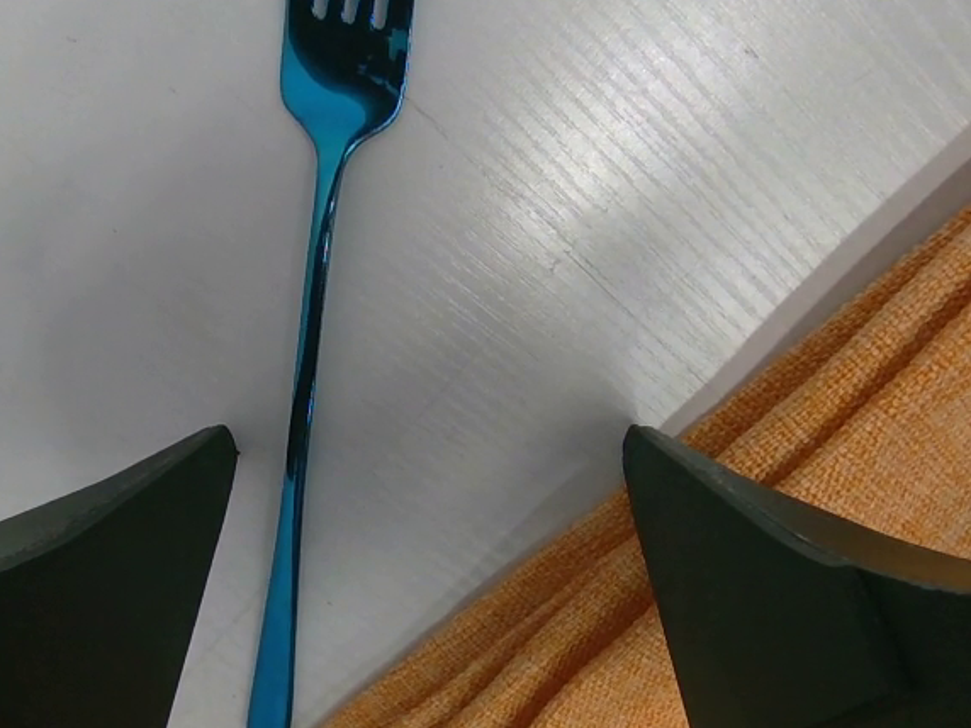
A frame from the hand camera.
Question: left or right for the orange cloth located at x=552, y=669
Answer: right

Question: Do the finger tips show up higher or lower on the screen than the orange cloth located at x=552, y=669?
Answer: higher

